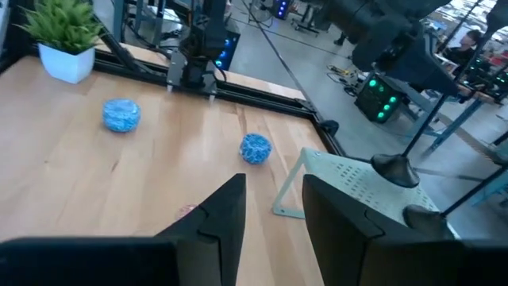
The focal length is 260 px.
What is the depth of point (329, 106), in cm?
324.9
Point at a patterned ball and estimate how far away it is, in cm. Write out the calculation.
Location: (121, 110)
Edges: (121, 98), (121, 131)
Span in the image = 131 - 98 = 33 px
Real span ≈ 6.2 cm
Depth = focal length · real span / span in the image = 260 · 6.2 / 33 = 48.8 cm
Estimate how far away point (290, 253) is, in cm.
39.9
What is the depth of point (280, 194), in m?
0.428
